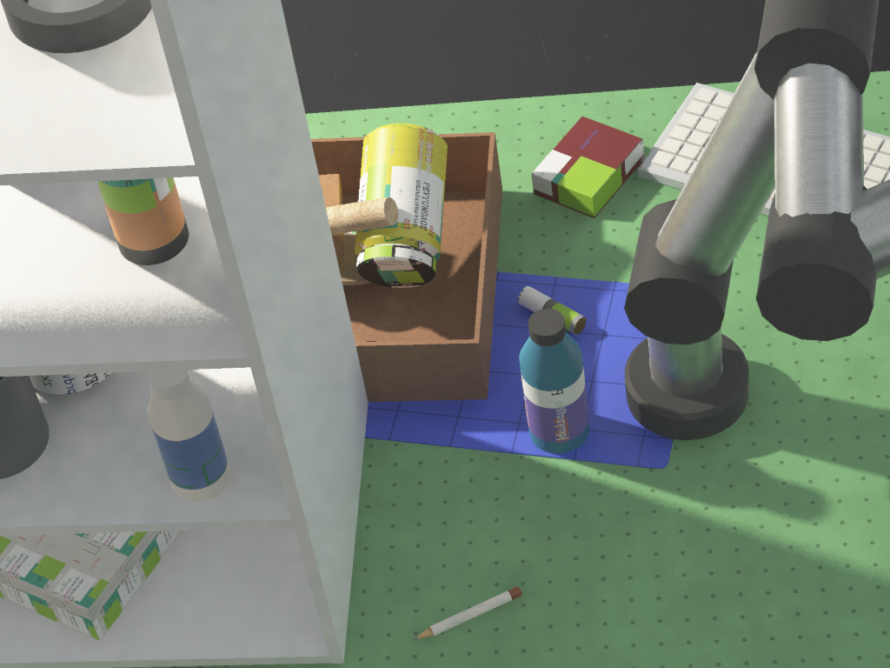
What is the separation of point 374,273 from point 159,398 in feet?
1.39

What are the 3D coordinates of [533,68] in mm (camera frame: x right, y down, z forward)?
(134, -404, 3402)

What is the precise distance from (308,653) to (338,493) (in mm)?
130

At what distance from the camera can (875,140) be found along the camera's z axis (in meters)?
2.10

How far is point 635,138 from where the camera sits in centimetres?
211.6

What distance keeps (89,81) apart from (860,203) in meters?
0.54

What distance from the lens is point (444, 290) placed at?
6.714ft

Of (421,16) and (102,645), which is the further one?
(421,16)

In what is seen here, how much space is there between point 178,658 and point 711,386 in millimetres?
499

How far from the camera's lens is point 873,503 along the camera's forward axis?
1.84 meters

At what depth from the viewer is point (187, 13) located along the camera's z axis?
133.1 centimetres

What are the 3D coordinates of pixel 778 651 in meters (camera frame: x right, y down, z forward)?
(0.262, 0.249, 1.756)

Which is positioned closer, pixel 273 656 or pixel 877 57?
pixel 273 656

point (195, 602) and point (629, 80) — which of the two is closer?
point (195, 602)

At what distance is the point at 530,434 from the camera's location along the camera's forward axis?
1.92m

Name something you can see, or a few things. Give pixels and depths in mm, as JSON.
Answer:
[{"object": "pen", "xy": [471, 612], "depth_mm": 1803}, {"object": "box", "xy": [587, 166], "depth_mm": 2099}]

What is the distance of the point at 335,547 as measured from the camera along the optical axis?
1777mm

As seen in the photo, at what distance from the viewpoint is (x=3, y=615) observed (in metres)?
1.85
